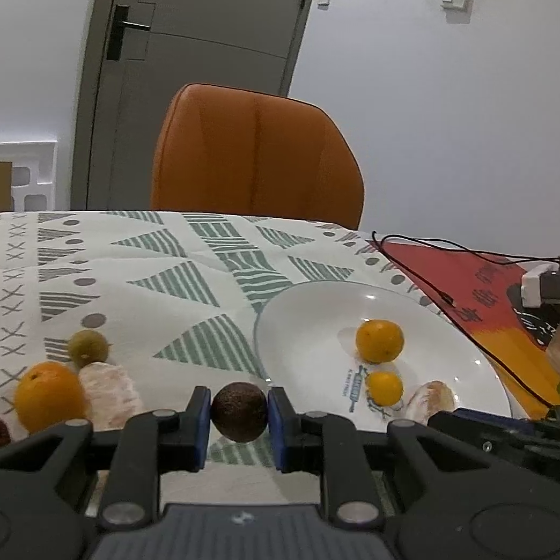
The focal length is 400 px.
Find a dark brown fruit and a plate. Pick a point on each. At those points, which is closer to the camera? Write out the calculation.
Dark brown fruit: at (238, 412), depth ~ 13.3 cm
Plate: at (306, 327), depth ~ 31.5 cm
Comparison: 13.3 < 31.5
Answer: dark brown fruit
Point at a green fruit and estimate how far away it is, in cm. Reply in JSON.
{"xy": [89, 346], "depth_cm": 24.3}
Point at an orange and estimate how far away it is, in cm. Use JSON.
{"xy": [50, 395], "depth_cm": 19.0}
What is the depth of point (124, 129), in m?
1.471
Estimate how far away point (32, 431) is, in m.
0.188
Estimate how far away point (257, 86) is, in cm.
155.9
